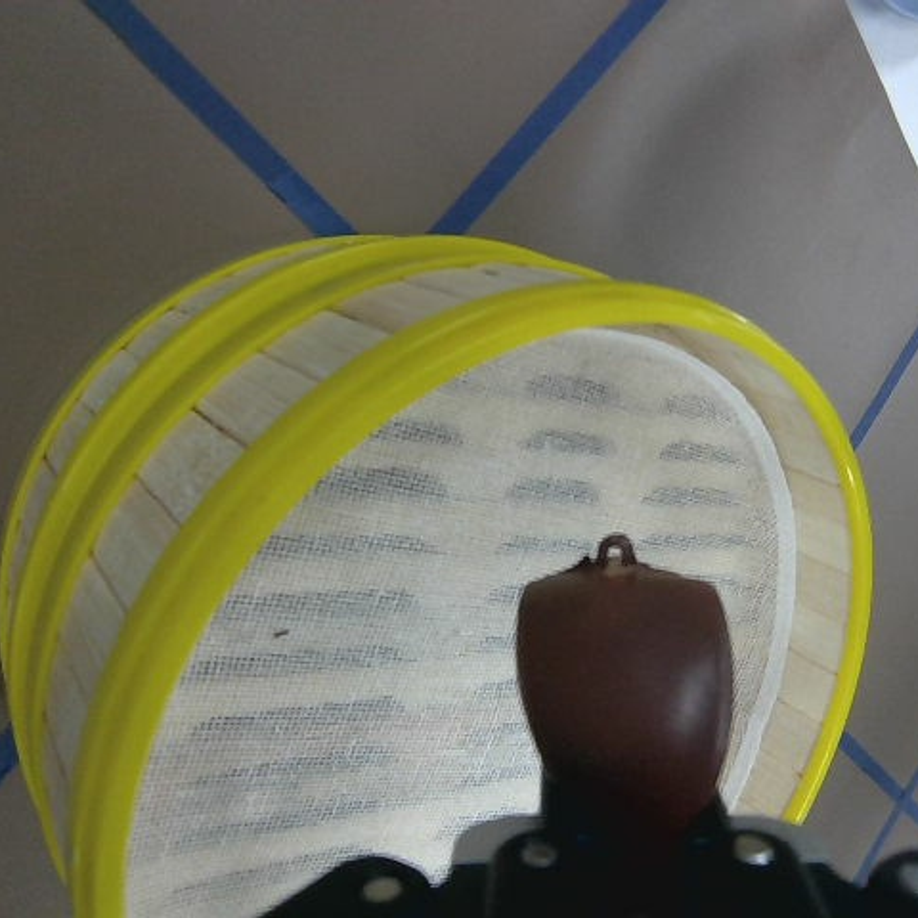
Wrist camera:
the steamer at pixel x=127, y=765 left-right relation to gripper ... left
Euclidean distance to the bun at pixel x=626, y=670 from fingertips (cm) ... 3.5
